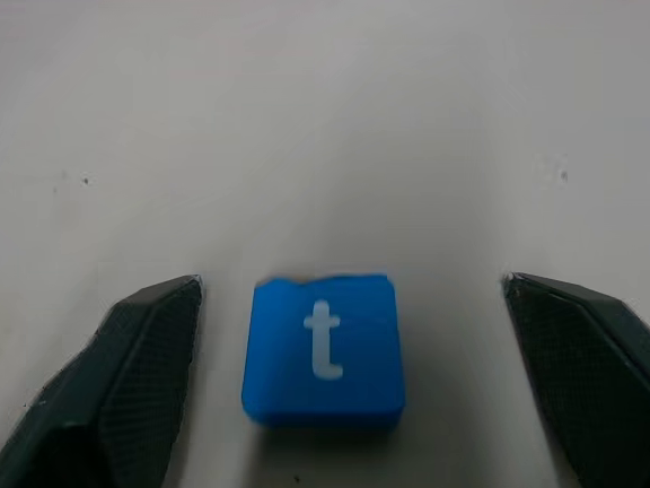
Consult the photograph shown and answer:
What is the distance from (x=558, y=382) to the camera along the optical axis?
79 mm

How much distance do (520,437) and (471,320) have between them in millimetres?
25

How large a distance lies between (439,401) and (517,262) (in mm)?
39

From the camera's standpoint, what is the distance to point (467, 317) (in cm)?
9.8

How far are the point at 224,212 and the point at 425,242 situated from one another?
0.175 ft

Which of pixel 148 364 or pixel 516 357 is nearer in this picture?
pixel 148 364

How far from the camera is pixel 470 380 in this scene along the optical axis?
9.1cm

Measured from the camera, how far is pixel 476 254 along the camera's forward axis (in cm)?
10.7

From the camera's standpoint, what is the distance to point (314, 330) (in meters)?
0.09

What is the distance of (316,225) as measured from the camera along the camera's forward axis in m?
0.12

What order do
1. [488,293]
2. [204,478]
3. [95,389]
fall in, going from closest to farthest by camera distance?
[95,389] → [204,478] → [488,293]

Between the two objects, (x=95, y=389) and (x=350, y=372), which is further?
(x=350, y=372)

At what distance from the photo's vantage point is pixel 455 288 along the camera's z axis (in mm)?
102

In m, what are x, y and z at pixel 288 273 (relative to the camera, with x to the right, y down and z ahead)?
(-0.009, 0.007, 0.107)

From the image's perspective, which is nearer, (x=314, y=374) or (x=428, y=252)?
(x=314, y=374)

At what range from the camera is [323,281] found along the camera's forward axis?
94mm

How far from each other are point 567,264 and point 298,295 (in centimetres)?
6.3

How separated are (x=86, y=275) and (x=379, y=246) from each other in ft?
0.24

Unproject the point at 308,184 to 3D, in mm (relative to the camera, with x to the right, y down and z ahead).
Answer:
(-5, -17, 125)

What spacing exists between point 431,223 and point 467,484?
0.193 ft

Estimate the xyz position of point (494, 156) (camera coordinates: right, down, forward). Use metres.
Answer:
(0.048, -0.025, 0.128)

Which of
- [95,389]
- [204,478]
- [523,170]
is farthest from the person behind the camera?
[523,170]

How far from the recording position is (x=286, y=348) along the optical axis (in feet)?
0.28
